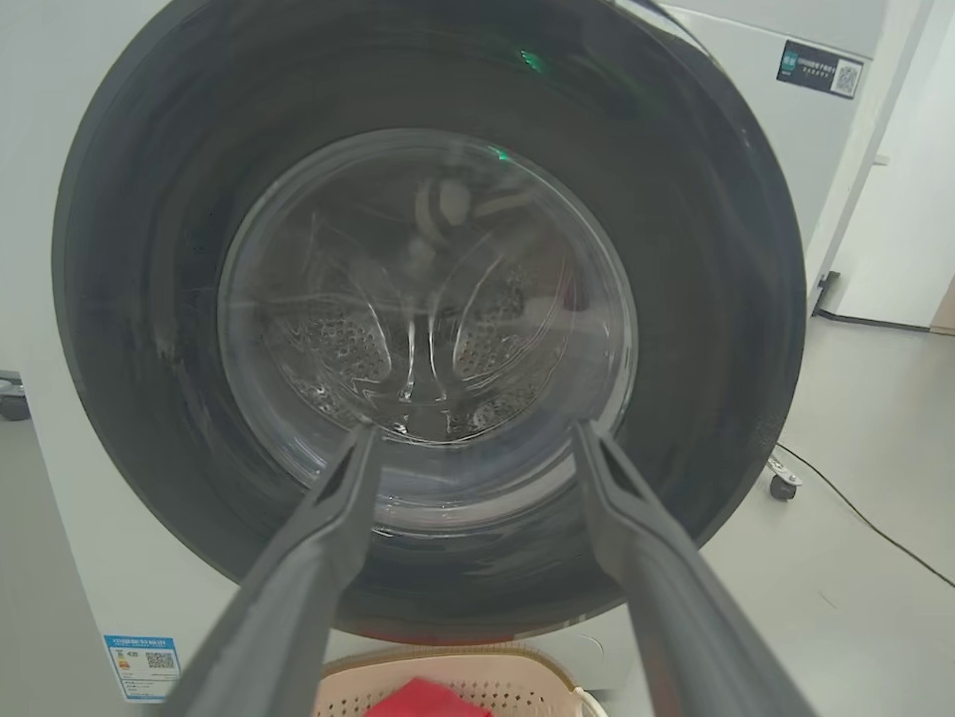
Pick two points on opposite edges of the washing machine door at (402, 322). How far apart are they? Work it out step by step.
Physical span ≈ 45.0 cm
Endpoints: (59, 322), (805, 322)
Apparent span = 805 - 59 = 746 px
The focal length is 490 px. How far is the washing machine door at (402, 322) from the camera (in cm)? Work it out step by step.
Distance = focal length * physical span / apparent span = 490 * 45.0 / 746 = 29.6 cm
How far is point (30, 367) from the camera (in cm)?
32.8
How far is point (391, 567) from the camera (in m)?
0.388
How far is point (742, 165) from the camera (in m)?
0.258
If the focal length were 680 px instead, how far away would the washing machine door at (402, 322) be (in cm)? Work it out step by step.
Distance = focal length * physical span / apparent span = 680 * 45.0 / 746 = 41.0 cm
